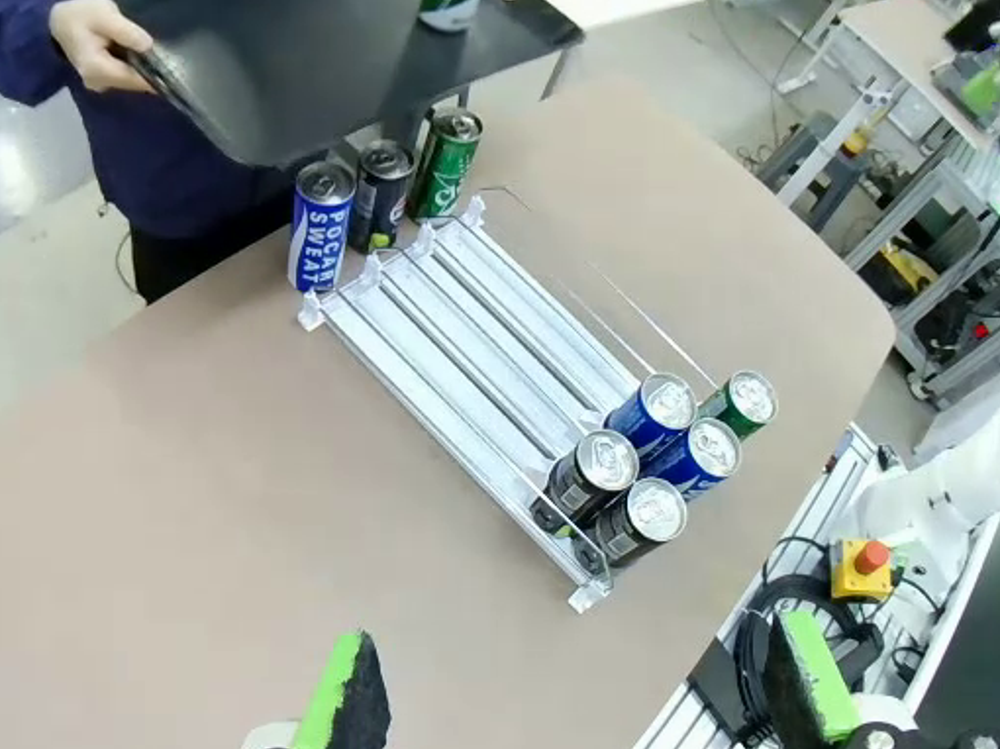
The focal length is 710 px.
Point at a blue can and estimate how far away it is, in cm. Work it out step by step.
Pixel: (653, 416)
Edges: (629, 438), (686, 384)
Apparent size = √((686 - 629)² + (438 - 384)²) = 79 px
True size ≈ 6.5 cm
Depth = focal length · true size / apparent size = 710 · 6.5 / 79 = 58.4 cm
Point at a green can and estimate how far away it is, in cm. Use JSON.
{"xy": [453, 136], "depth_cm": 63.2}
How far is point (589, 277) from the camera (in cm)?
79.1
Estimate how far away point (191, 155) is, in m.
0.648
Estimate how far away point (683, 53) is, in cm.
289.9
